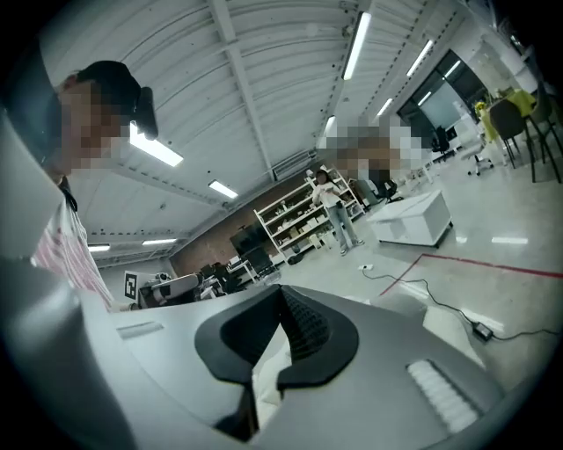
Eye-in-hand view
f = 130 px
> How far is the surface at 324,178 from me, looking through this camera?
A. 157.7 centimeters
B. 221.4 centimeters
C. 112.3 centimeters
B
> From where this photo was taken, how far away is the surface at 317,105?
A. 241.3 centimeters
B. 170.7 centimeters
A
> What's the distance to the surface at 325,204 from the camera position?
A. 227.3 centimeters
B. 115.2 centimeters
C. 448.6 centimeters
A
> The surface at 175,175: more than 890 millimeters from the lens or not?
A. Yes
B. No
A
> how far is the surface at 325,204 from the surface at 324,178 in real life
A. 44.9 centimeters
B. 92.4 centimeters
A
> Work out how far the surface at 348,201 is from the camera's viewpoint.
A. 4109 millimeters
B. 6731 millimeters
A
